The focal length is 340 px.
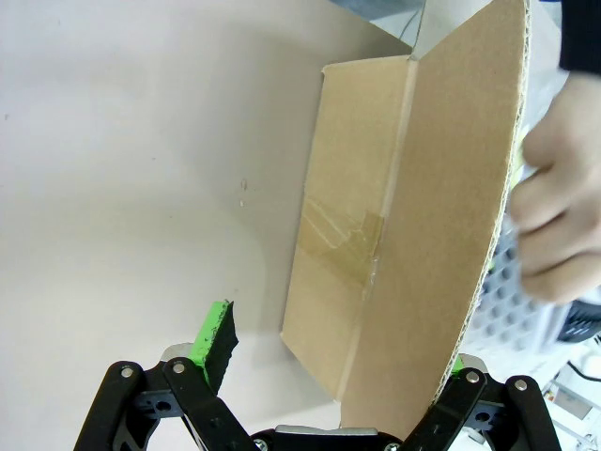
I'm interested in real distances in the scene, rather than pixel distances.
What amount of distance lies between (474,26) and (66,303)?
0.300m

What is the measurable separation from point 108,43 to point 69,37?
3.0cm

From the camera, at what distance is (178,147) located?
228mm

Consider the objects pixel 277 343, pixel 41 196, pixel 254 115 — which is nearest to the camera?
pixel 41 196

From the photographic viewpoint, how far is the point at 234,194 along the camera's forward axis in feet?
0.853

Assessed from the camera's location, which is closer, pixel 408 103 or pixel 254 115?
pixel 408 103

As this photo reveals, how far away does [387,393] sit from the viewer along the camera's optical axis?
140 mm

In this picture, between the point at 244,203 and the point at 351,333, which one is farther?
the point at 244,203

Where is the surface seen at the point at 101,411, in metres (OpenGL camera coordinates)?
(-0.055, -0.049, -0.073)

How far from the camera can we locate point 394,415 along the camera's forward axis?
0.124 m

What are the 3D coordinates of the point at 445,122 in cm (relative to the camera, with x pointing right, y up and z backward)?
(6.1, 4.6, -13.1)

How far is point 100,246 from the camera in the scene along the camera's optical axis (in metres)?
0.219

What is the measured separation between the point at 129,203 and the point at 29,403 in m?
0.220

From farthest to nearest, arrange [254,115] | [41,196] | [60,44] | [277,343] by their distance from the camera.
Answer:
[277,343] > [254,115] > [41,196] > [60,44]

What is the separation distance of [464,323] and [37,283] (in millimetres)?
269

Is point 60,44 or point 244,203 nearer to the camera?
point 60,44

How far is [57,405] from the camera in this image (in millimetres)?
226

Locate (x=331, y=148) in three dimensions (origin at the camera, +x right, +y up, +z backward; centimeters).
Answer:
(2.3, 6.1, -25.1)

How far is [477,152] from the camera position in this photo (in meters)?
0.097

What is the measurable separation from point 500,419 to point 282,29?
27.6 centimetres

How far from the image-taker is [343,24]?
0.845ft

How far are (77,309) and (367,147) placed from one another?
0.806 feet

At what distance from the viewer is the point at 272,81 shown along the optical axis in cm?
24.6
